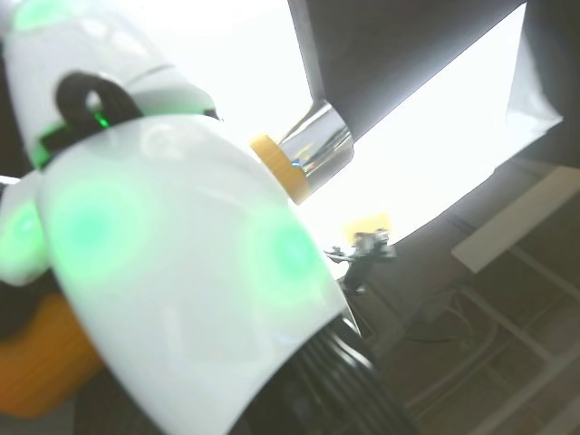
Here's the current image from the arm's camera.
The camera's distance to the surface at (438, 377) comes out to 6.8 ft.
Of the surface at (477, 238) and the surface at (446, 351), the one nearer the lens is the surface at (477, 238).
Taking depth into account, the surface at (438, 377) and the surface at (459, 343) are 0.9 ft apart.
